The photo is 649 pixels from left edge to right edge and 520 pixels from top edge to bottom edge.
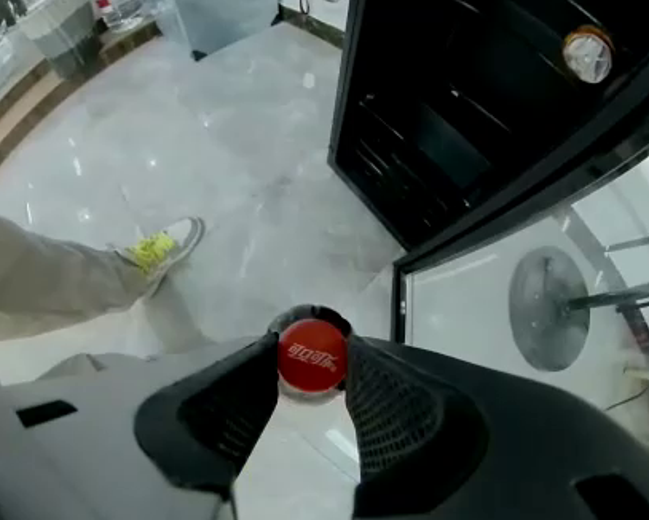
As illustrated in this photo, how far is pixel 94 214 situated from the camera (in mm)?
626

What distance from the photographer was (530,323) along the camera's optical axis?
2.083ft

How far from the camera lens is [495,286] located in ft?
2.13

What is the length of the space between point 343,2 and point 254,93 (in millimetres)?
532

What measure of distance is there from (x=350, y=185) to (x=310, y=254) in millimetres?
232

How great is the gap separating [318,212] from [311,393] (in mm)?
613

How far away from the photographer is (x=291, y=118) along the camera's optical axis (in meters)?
0.75

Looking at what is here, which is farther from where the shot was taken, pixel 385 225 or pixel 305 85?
pixel 305 85

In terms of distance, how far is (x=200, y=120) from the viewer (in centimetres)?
72.9

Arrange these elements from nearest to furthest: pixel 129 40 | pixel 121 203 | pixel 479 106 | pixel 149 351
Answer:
pixel 479 106 < pixel 149 351 < pixel 121 203 < pixel 129 40

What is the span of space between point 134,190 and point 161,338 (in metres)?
0.49

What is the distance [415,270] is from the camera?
55.3cm

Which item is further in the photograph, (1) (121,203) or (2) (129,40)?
(2) (129,40)

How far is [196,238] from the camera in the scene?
634mm

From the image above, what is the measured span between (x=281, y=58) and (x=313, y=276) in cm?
95.0

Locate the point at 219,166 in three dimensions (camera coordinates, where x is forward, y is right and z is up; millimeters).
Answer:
(694, -339, 293)

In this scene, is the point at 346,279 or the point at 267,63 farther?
the point at 267,63

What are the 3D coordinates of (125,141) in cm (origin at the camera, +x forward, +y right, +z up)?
(69.3, -77.5, 43.4)

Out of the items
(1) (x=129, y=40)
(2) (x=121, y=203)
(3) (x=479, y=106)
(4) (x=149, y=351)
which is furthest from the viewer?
(1) (x=129, y=40)

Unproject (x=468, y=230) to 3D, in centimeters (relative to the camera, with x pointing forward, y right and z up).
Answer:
(33.9, 21.9, 4.0)

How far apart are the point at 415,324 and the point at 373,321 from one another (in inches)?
4.20

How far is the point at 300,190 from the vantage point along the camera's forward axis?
0.69m

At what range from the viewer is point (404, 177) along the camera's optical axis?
0.54 meters
